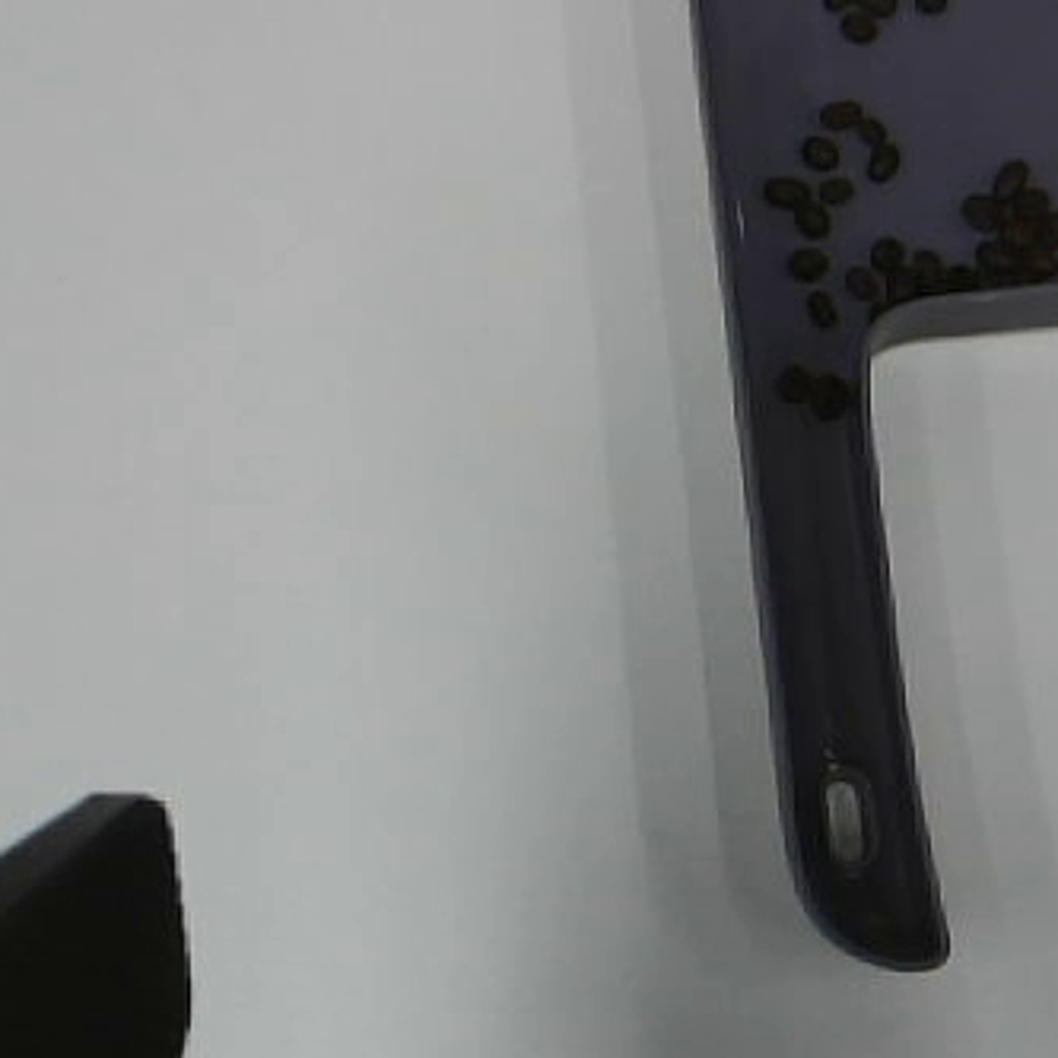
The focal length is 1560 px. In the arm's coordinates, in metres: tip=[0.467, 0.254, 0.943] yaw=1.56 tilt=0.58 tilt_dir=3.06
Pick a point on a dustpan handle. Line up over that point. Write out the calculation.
Dustpan handle: pixel (859, 808)
Where the gripper would land: (660, 855)
Offset right in the image ≈ 0.041 m
Offset up in the image ≈ 0.010 m
Image right, in the arm's axes = (cos(yaw), sin(yaw)) = (cos(1.56), sin(1.56)) = (0.011, 1.000)
Image up, in the arm's axes = (-sin(yaw), cos(yaw)) = (-1.000, 0.011)
Move = offset right × image right + offset up × image up = 0.041 × (0.011, 1.000) + 0.010 × (-1.000, 0.011) = (-0.010, 0.041) m
Goal = tip + move = (0.467, 0.254) + (-0.010, 0.041) = (0.457, 0.295) m
Length of the move = √((-0.010)² + 0.041²) = 0.042 m
Lined up to begin with (within 0.02 m)? 0.042 ≥ 0.02, so no
